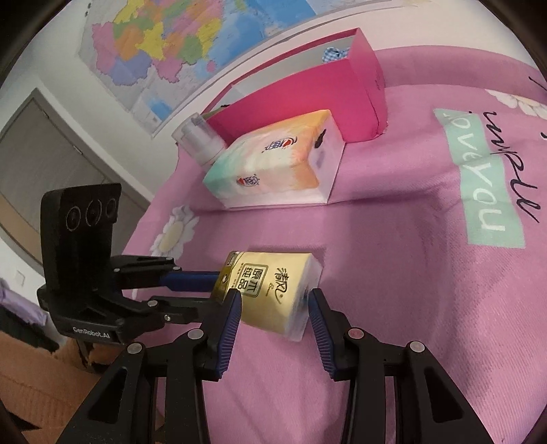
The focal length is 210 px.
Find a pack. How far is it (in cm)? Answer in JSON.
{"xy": [269, 290], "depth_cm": 12.4}
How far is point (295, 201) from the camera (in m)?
0.183
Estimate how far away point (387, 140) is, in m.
0.174
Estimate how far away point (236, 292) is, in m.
0.111
